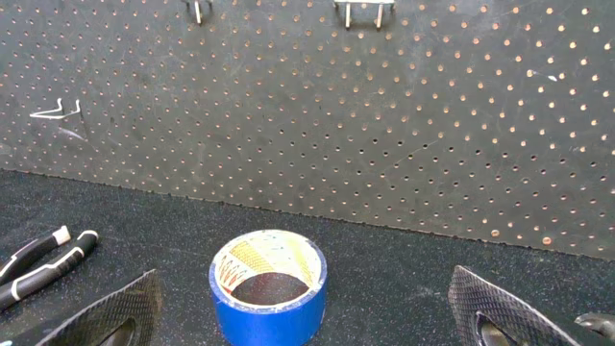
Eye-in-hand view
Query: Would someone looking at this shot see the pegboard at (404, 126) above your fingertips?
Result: yes
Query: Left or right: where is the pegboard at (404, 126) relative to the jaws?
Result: right
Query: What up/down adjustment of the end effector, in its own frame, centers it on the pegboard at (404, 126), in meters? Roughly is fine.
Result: 0.03 metres down
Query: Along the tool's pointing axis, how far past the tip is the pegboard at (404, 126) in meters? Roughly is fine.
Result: 0.23 metres
